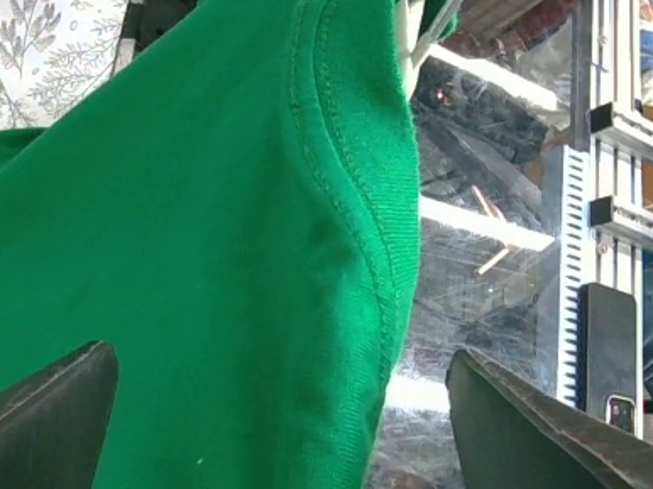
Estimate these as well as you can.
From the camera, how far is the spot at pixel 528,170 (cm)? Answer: 69.4 centimetres.
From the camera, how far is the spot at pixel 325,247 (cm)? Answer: 14.3 centimetres.
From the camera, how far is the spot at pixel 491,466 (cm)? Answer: 11.2 centimetres.
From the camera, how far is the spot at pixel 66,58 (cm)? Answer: 46.6 centimetres.
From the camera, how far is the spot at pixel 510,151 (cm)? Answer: 68.7 centimetres.
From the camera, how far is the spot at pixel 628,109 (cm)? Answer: 76.1 centimetres.
